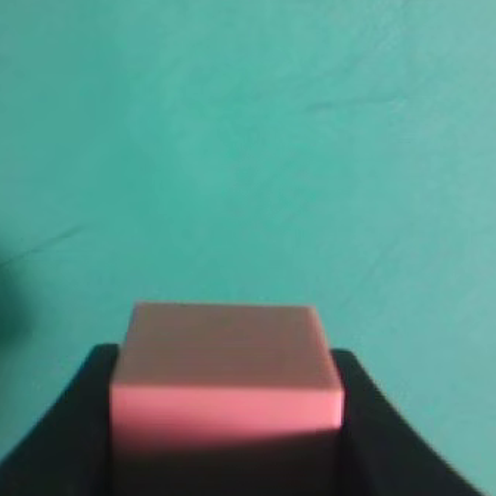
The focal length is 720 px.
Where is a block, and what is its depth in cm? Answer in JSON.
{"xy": [226, 391], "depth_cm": 9.0}
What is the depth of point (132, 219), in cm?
20.0
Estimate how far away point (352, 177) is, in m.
0.199
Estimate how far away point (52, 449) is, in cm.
8.6
